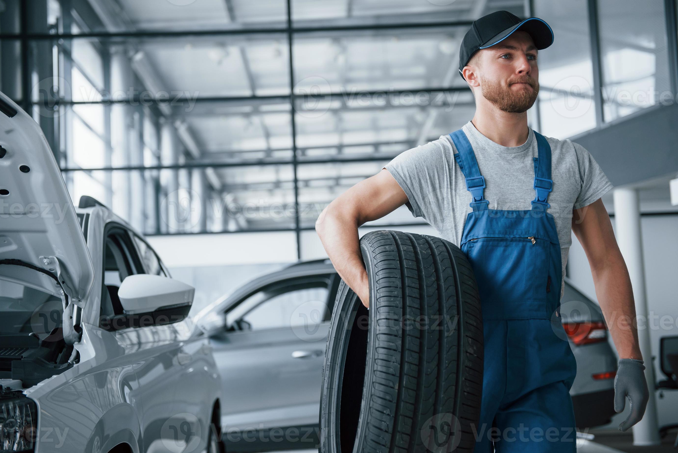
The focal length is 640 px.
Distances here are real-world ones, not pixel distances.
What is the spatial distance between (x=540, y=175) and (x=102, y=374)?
131 cm

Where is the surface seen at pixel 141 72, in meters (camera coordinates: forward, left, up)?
(8.52, 2.64, 2.07)

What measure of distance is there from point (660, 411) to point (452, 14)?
5.67m

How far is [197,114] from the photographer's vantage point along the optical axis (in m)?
8.49

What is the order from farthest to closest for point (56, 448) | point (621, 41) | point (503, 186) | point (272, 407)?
point (621, 41), point (272, 407), point (503, 186), point (56, 448)

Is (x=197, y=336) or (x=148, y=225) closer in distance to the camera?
(x=197, y=336)

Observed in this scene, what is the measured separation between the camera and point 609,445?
17.8 ft

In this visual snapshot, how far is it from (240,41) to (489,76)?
24.2ft

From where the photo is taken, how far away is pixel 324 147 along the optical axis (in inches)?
332

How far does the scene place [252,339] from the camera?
4359 mm

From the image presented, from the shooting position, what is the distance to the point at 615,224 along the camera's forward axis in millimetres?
7293

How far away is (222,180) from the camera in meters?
8.32

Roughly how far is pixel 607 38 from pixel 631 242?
2.14 meters

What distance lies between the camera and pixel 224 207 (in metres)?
8.23

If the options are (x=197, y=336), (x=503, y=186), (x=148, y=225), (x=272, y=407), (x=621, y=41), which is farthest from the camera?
(x=148, y=225)

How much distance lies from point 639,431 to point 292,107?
18.1 feet

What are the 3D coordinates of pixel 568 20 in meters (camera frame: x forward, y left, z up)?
(7.26, -2.63, 2.36)

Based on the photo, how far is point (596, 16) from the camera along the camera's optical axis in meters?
6.59

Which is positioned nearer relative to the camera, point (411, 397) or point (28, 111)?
point (411, 397)

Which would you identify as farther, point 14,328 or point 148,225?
point 148,225

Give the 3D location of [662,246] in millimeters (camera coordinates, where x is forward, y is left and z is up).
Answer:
(7998, -4094, -254)

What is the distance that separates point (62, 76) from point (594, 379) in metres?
7.49

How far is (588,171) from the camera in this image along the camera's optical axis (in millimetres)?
1837
